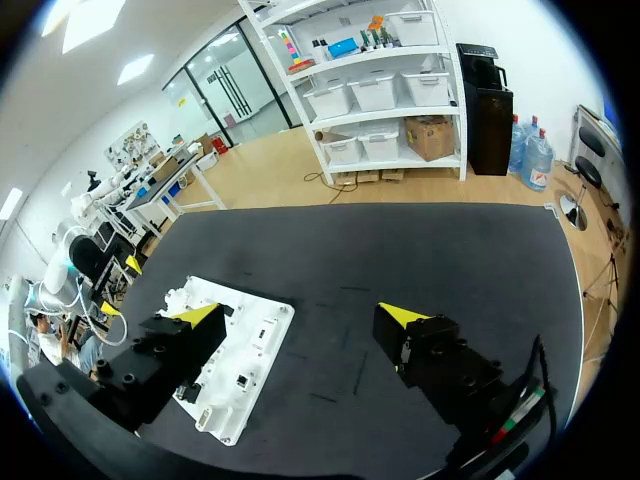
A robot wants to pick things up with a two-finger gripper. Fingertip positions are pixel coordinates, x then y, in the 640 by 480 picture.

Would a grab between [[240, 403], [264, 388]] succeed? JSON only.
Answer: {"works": false, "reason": "misses"}

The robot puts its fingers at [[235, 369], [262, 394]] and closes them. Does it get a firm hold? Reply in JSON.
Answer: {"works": true}

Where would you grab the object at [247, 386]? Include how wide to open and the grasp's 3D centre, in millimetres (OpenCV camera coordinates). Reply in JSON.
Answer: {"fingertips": [[235, 389], [258, 376]], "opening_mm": 47, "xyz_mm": [-88, 210, 233]}

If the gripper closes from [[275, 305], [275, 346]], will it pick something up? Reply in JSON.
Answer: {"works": false, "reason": "finger_hits_object"}

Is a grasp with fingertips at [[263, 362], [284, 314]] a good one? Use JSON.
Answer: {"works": true}

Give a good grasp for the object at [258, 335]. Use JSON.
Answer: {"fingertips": [[258, 359], [277, 313]]}

